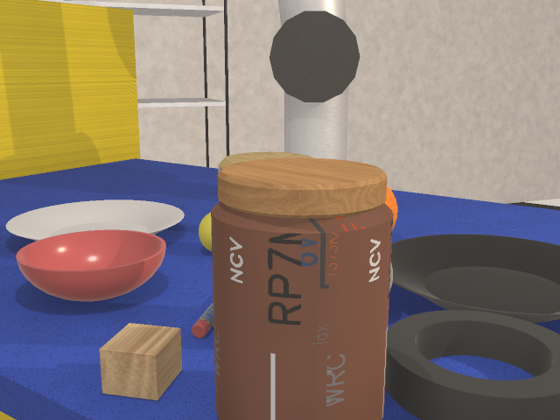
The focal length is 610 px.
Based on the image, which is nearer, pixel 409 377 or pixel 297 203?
pixel 297 203

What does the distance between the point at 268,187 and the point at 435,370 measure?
0.14m

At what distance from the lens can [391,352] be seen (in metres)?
0.34

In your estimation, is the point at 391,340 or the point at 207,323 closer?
the point at 391,340

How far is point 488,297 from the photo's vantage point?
47.8cm

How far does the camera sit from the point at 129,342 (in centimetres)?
34.5

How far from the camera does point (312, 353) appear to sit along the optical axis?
269 mm

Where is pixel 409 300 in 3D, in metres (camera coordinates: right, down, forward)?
(0.103, 0.072, 0.483)

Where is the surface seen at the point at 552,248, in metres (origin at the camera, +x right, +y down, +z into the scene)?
(0.248, 0.035, 0.552)

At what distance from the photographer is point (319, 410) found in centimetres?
27.6

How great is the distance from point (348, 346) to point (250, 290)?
2.01 inches

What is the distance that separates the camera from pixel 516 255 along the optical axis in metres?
0.56

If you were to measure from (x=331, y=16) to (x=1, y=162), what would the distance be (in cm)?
60.6

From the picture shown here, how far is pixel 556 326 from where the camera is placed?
0.43 metres

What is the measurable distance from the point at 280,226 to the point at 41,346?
0.23m

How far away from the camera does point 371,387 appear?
11.38 inches

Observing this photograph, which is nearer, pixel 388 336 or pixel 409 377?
pixel 409 377
